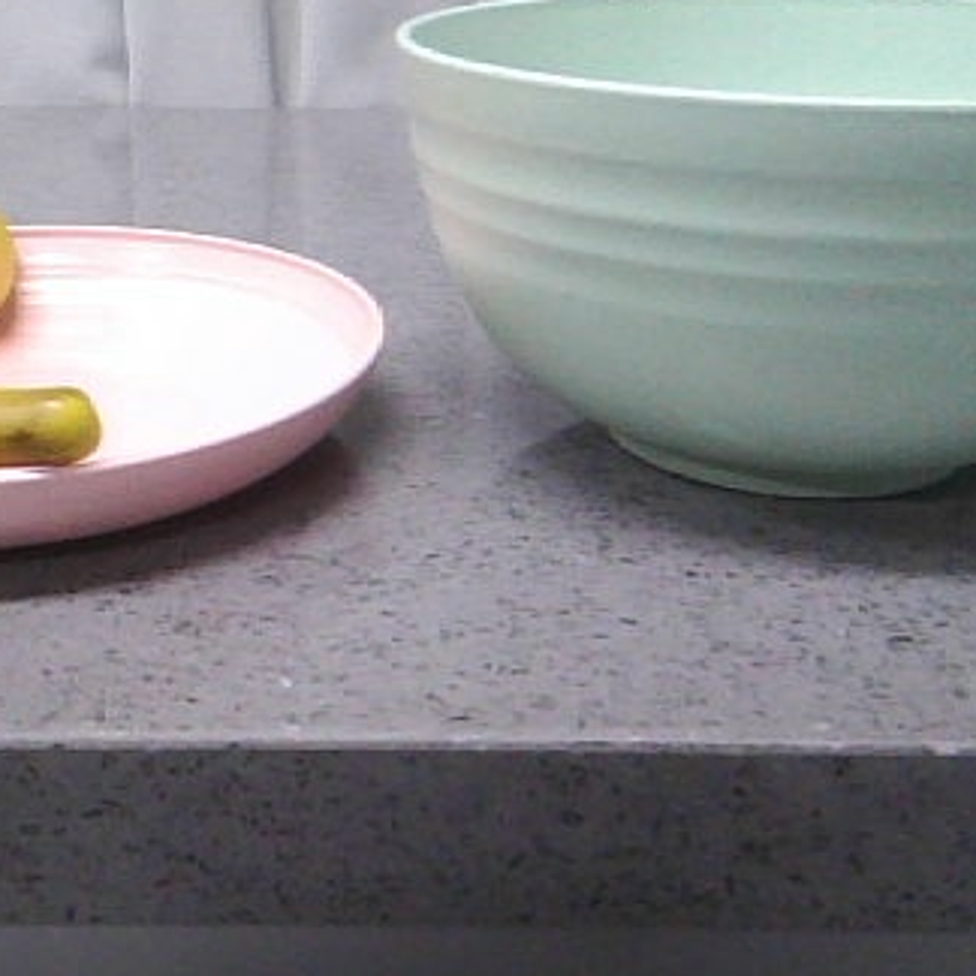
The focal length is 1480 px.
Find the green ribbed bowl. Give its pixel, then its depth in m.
(766, 245), 0.270 m
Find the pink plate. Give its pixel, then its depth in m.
(209, 353), 0.429 m
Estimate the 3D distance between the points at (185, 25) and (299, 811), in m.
0.65
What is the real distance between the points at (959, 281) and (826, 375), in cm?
2.9
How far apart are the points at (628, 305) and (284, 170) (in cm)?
61.2
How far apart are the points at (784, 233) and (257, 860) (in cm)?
14.7
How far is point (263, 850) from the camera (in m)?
0.26
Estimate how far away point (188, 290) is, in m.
0.45
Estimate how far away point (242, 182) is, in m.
0.85
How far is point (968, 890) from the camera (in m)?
0.26
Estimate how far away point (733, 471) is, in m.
0.34
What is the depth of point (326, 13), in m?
0.81
